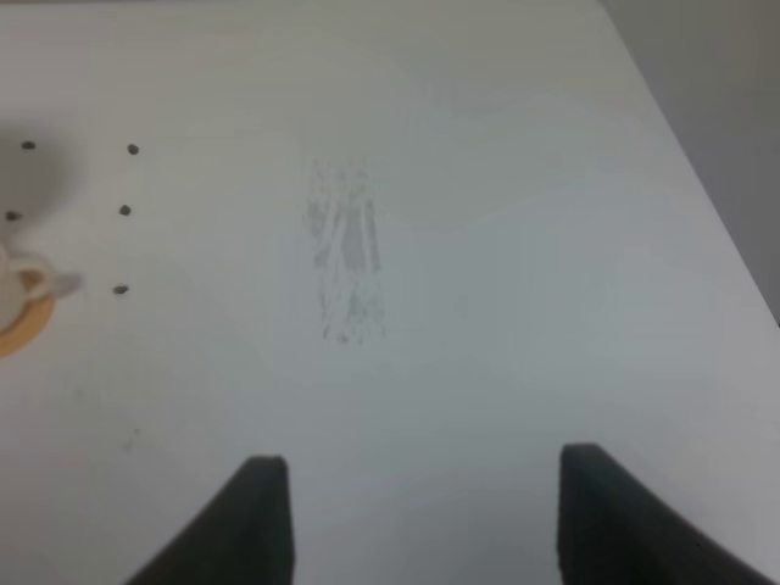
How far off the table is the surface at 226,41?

0.000m

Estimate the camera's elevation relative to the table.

0.350m

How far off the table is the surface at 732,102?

0.018m

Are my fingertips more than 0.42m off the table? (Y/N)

N

